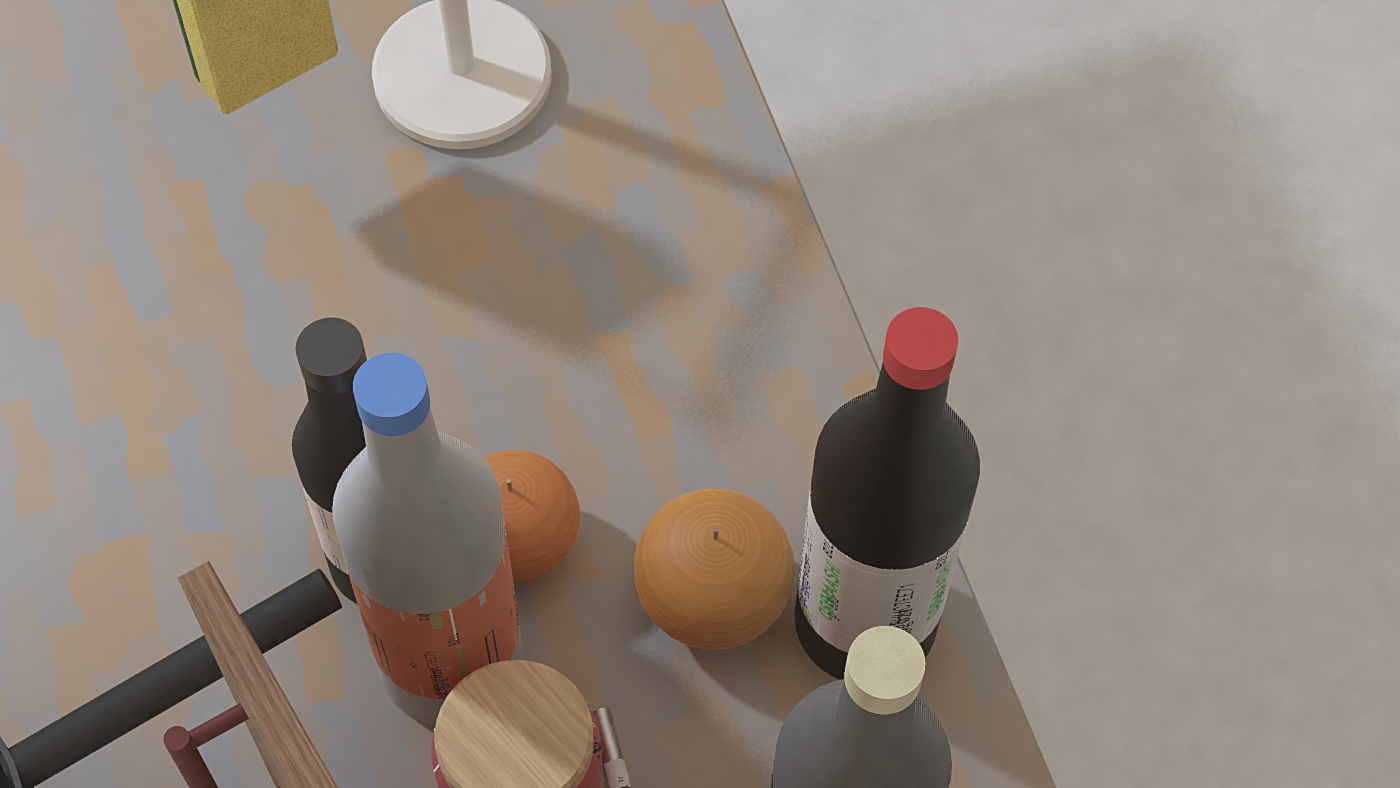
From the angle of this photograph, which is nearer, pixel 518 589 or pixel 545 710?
pixel 545 710

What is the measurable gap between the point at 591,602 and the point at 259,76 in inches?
13.28

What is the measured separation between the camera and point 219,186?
1.334 metres

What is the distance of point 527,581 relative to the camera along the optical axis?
3.999 feet

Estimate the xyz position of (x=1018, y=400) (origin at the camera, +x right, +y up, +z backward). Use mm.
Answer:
(304, -6, -2182)

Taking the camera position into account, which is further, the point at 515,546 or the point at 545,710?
the point at 515,546

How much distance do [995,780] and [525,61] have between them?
50.8 centimetres

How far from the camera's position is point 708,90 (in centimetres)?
137.1

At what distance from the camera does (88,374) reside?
127.4cm

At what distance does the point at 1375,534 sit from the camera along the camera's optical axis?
2.121 metres

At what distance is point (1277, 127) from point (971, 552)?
58.5 centimetres

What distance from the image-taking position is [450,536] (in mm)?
1006

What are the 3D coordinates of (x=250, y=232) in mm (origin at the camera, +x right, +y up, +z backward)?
(-259, 93, -1319)

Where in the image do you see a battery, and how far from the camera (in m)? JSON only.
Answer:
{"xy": [611, 750], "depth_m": 1.164}

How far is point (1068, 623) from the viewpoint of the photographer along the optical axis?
2.075 metres

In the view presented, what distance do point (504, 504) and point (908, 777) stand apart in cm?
31.1

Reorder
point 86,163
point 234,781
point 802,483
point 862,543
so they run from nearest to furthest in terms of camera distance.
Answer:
point 862,543, point 234,781, point 802,483, point 86,163

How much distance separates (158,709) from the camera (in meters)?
1.078
